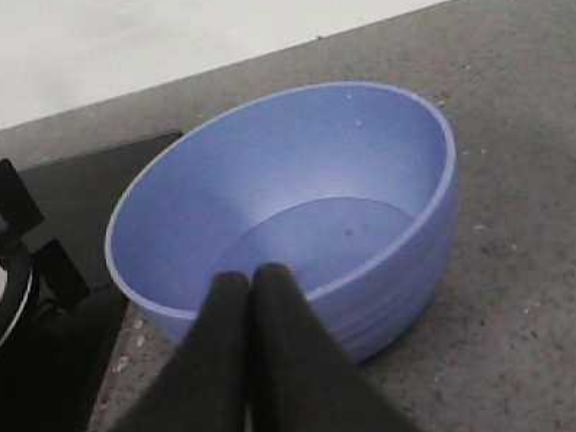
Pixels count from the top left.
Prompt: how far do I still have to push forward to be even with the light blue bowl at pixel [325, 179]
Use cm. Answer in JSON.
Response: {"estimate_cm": 22.6}

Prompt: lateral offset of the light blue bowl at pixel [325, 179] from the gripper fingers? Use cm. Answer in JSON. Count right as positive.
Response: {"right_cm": 3.8}

